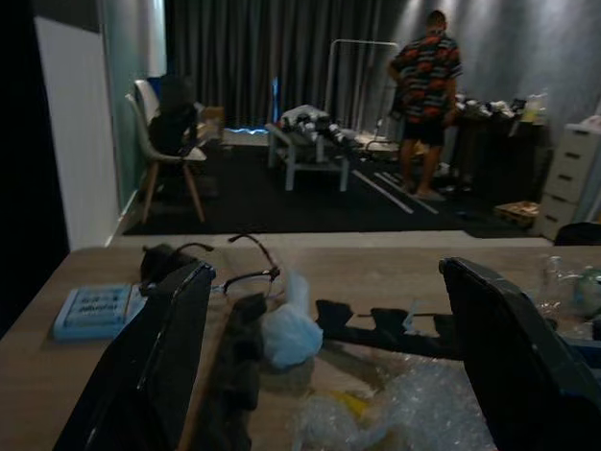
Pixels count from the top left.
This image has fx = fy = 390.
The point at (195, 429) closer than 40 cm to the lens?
Yep.
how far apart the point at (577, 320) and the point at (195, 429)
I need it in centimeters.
Somewhere around 41.1 cm.
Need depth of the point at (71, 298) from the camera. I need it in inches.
Maybe 14.7 in.
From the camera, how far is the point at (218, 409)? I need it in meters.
I'd say 0.265 m.
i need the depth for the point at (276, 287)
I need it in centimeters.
44.4 cm or so.
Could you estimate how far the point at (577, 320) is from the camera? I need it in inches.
Somewhere near 16.8 in.
